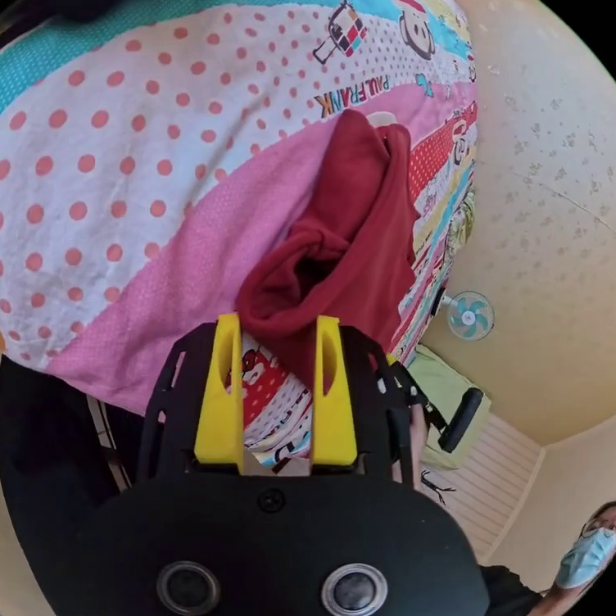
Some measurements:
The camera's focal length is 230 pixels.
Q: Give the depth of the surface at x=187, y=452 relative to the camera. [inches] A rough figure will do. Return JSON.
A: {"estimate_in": 2}
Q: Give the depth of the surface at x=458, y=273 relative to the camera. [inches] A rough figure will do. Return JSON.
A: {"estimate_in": 54}
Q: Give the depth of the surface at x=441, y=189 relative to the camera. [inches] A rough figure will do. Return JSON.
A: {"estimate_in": 18}
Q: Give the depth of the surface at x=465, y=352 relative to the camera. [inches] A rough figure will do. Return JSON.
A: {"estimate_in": 70}
